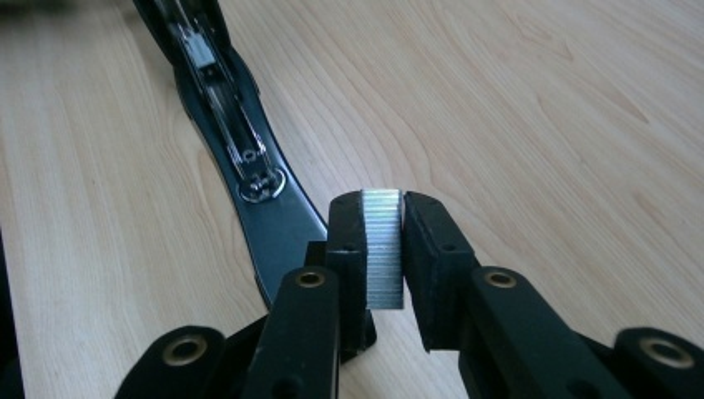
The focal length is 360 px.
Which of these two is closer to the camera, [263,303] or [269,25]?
[263,303]

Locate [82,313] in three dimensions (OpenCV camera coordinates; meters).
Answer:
(-0.151, 0.064, 0.201)

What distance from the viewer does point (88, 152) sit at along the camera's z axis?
9.82 inches

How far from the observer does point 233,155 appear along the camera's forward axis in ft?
0.646

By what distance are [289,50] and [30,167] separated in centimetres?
20.1

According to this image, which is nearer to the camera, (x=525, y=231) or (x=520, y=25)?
(x=525, y=231)

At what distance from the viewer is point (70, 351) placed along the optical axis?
0.629 ft

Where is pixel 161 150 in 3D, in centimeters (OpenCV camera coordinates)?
(-13.1, -3.4, 24.9)

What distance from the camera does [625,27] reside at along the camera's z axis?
0.296 m

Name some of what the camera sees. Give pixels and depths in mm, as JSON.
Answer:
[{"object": "staple strip", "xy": [382, 250], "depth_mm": 101}]

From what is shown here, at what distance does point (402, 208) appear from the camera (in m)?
0.106

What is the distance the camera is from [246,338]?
65mm

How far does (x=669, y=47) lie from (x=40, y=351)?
18.68 inches

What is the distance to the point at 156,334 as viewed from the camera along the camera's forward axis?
195mm

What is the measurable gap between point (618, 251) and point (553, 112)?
0.346ft

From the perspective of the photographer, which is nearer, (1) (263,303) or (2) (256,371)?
(2) (256,371)

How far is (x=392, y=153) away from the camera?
244 mm

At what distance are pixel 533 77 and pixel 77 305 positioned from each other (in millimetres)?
339
